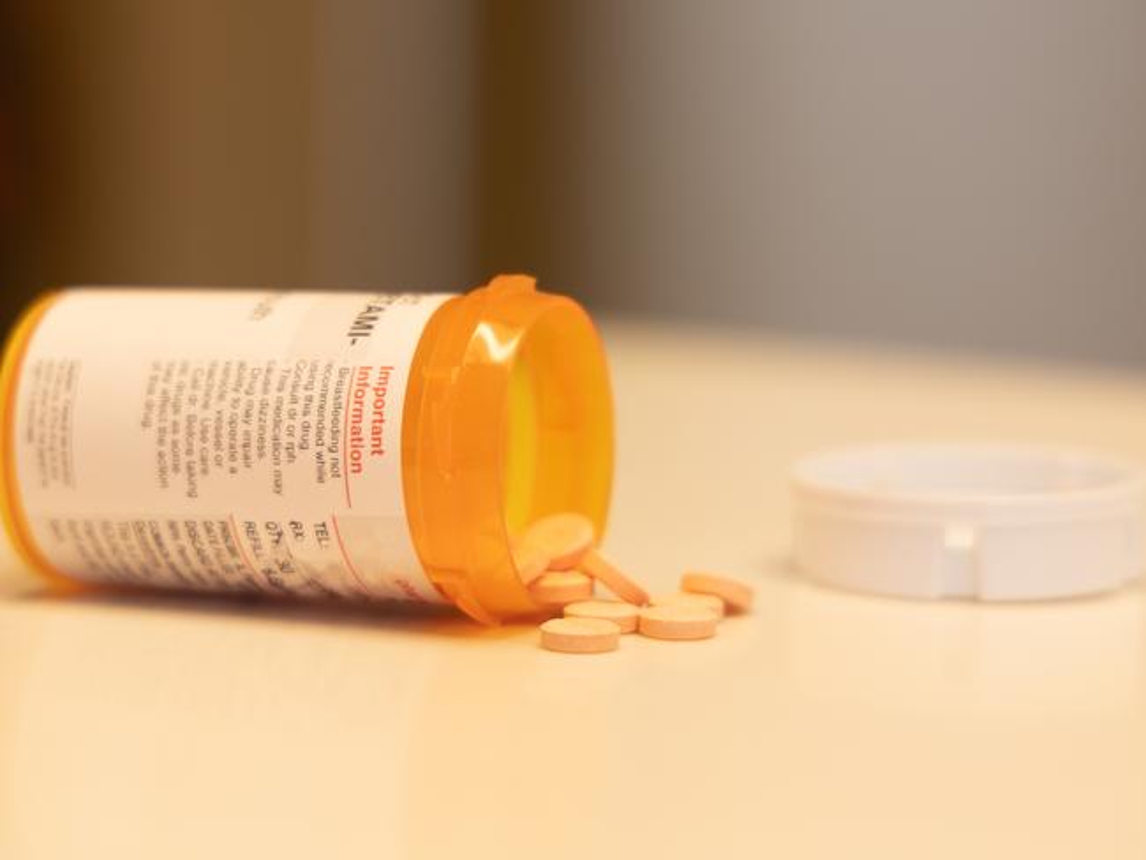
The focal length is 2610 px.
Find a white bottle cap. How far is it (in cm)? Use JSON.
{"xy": [968, 522], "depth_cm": 28.3}
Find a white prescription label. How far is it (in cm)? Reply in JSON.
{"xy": [223, 441], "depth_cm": 26.8}
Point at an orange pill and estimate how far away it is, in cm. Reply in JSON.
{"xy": [580, 635], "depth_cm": 26.3}
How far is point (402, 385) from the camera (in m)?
0.262
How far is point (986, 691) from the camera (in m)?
0.253
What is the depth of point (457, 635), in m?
0.270
